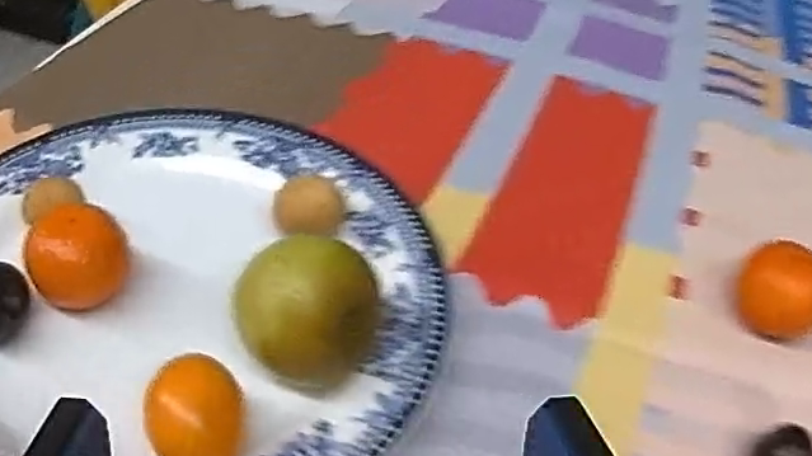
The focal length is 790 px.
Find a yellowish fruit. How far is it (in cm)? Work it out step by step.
Pixel: (308, 301)
Edge pixels: (256, 255), (361, 360)
Apparent size = √((361 − 256)² + (360 − 255)²) = 148 px
Real size ≈ 4.7 cm
Depth = focal length × real size ÷ apparent size = 790 × 4.7 ÷ 148 = 25.1 cm
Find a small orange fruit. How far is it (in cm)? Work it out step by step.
Pixel: (195, 404)
Edge pixels: (144, 414), (244, 414)
Apparent size = 244 − 144 = 100 px
Real size ≈ 3.0 cm
Depth = focal length × real size ÷ apparent size = 790 × 3.0 ÷ 100 = 23.7 cm
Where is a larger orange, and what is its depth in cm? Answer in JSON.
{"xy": [782, 290], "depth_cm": 25.7}
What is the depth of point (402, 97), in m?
0.402
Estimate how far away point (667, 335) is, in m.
0.276
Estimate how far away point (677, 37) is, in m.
0.464
